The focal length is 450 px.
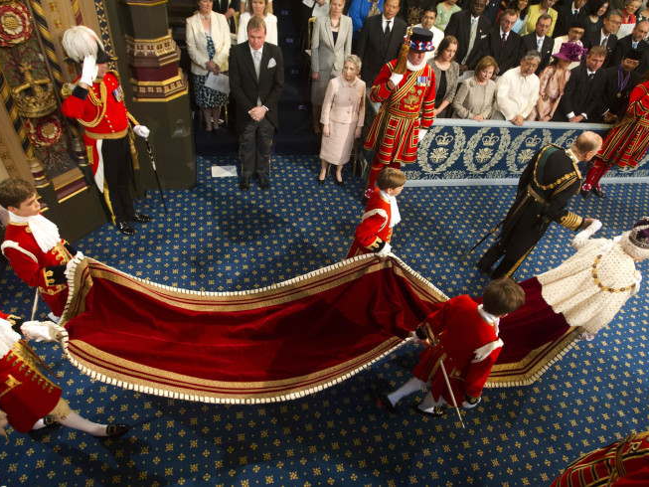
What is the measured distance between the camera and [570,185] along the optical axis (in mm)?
3532

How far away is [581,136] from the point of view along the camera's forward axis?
139 inches

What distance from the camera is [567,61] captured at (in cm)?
537

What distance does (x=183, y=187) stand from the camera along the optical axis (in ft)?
16.5

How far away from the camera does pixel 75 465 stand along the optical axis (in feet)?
9.16

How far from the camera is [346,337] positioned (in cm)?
302

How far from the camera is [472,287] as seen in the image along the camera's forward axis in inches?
172

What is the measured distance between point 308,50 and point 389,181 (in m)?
3.73

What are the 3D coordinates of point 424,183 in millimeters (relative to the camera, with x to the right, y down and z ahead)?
(1249, -749, 5595)

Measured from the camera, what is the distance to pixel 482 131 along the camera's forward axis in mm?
5217

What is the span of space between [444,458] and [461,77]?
479cm

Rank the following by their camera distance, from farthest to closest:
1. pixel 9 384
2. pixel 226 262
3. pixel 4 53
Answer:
pixel 226 262
pixel 4 53
pixel 9 384

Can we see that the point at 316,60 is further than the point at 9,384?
Yes

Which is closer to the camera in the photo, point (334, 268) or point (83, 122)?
point (334, 268)

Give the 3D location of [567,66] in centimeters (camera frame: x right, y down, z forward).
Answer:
(299, -218, 553)

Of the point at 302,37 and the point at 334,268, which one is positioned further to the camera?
the point at 302,37

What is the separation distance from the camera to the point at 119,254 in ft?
13.7

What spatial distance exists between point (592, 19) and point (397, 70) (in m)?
4.18

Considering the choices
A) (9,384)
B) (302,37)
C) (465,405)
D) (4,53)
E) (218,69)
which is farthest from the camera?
(302,37)

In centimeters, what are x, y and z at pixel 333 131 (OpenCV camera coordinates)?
(10, -125, 501)

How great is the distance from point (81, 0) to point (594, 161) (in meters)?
5.91

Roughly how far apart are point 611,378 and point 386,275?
7.49 ft

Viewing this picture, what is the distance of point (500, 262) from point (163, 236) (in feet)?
10.8
